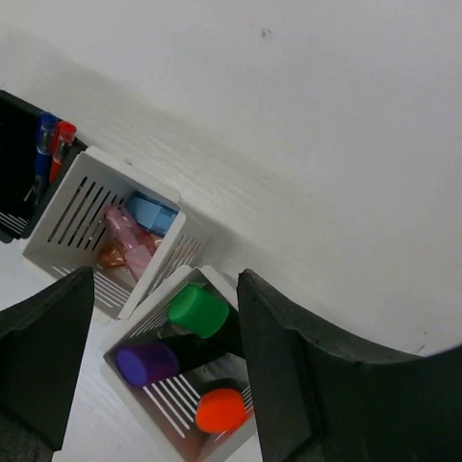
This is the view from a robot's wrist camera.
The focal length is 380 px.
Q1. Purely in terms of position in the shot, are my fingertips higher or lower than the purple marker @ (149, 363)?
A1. The fingertips are higher in the shot.

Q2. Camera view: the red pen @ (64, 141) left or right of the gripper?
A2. Looks like left.

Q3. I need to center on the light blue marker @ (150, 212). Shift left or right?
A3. My answer: left.

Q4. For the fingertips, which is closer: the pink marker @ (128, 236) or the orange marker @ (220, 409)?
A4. Closer one's the orange marker.

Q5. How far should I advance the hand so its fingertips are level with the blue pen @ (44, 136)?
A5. 4.5 inches from the fingertips.

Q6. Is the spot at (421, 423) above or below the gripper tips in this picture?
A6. The spot at (421, 423) appears below the gripper tips in the picture.

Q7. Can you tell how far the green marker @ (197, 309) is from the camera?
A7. Looks like 8.7 inches.

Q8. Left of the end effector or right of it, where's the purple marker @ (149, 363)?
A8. It's left for the purple marker @ (149, 363).

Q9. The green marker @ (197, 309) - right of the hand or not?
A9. Yes

